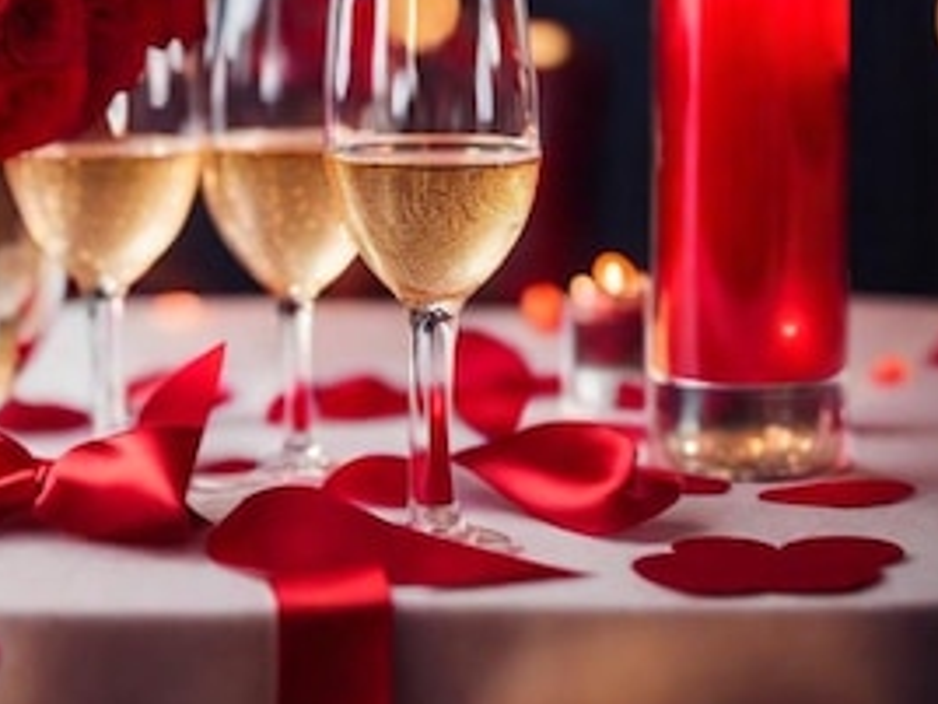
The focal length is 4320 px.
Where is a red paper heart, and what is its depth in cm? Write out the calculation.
Position in the image: (771, 565)
Endpoints: (638, 569), (904, 555)
Apparent span = √((904 - 638)² + (569 - 555)²) = 266 px
Physical span ≈ 8.5 cm
Depth = focal length · physical span / apparent span = 4320 · 8.5 / 266 = 138.0 cm
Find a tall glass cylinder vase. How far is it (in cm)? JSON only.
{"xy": [754, 40], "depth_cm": 155.2}
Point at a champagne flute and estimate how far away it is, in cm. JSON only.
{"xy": [432, 134], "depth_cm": 142.3}
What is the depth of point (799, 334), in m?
1.549
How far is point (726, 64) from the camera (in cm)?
155.7
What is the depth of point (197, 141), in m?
1.589
